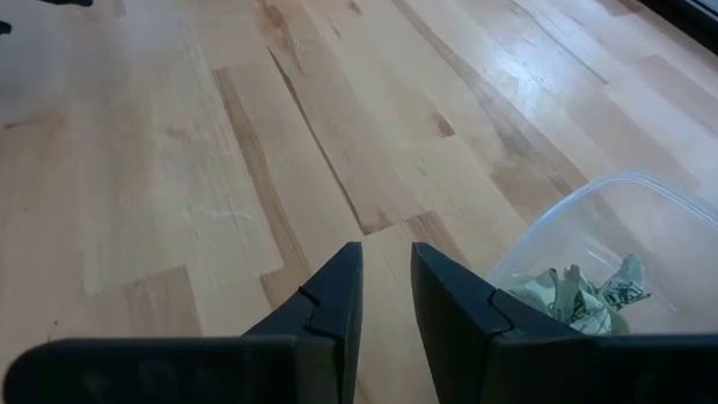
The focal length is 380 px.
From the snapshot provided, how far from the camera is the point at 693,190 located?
236 mm

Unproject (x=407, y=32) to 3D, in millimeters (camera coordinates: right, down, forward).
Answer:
(38, -135, 300)

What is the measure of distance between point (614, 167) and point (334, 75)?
0.20 m

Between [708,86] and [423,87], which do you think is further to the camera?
[708,86]

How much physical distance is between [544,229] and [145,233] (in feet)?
0.70

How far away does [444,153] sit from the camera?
0.769ft

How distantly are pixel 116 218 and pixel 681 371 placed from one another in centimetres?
22.0

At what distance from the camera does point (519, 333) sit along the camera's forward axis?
0.06m

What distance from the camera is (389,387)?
0.16 m

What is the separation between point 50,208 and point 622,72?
1.303 feet

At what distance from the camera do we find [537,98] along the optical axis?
10.65 inches

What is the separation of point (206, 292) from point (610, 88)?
1.022 ft

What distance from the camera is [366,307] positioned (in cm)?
17.8

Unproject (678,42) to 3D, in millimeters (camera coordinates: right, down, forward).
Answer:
(280, -140, 327)

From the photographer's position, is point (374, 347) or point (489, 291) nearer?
point (489, 291)

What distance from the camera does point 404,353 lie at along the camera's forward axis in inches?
6.64

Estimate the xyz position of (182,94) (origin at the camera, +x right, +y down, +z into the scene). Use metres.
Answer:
(-0.114, -0.070, 0.243)

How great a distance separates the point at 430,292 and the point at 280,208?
127 millimetres

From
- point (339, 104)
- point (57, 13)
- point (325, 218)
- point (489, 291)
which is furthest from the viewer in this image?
point (57, 13)

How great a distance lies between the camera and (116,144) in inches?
8.55

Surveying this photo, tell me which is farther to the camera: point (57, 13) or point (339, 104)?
point (57, 13)

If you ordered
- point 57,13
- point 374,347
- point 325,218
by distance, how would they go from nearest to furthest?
point 374,347, point 325,218, point 57,13

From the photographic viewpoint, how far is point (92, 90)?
0.780 ft
